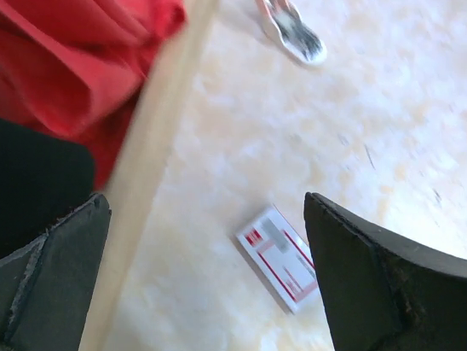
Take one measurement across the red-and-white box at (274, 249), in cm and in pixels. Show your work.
Real size ~ 7.1 cm
Edges: (252, 221), (315, 300)
Size in pixels = sqrt((315 - 252)**2 + (300 - 221)**2) = 101 px
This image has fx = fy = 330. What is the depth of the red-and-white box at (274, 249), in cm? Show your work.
Distance from the camera = focal length * real size / size in pixels = 330 * 7.1 / 101 = 23.2 cm
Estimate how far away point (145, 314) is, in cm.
26.0
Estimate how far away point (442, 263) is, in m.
0.072
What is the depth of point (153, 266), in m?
0.272
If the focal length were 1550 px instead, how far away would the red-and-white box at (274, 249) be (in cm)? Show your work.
Distance from the camera = focal length * real size / size in pixels = 1550 * 7.1 / 101 = 109.0 cm
